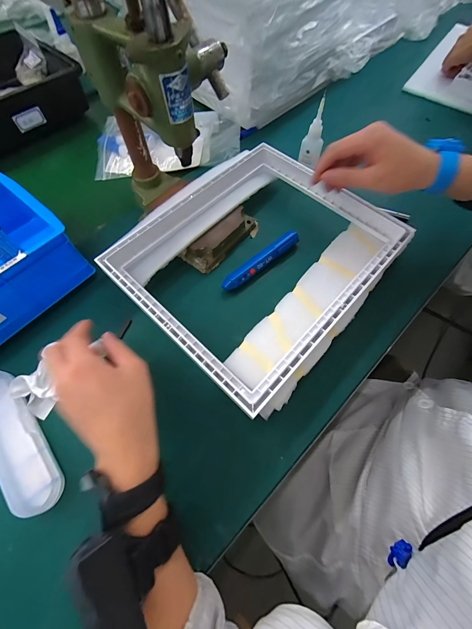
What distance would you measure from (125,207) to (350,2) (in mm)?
632

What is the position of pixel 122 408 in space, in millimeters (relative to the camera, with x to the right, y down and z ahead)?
(-99, 82, 247)

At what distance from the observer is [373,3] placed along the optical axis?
0.61 metres

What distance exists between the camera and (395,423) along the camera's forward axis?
1.445 ft

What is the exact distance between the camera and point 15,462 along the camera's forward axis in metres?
0.32

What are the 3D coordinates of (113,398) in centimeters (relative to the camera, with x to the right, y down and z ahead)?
(-10.7, 7.3, 24.9)

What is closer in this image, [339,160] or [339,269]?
[339,160]

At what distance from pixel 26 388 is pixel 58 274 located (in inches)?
5.74

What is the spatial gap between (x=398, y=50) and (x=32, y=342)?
3.469 feet

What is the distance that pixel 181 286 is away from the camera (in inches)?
16.18

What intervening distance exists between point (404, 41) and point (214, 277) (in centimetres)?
84.3

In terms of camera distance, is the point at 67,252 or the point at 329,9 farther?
the point at 329,9

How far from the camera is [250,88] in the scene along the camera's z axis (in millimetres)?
475

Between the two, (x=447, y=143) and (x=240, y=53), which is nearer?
(x=447, y=143)

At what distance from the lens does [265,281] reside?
0.43 meters

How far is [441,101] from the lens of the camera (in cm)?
55.0

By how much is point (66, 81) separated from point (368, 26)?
665 mm

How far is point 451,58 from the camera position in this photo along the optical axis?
1.904 ft

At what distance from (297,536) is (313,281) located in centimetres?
38.8

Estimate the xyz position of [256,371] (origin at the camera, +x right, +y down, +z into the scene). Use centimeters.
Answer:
(2.4, 6.5, 32.1)

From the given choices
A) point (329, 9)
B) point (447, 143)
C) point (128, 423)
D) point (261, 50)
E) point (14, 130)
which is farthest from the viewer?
point (14, 130)

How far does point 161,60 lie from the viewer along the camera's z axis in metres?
0.24

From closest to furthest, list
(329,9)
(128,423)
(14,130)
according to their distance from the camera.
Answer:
(128,423), (329,9), (14,130)
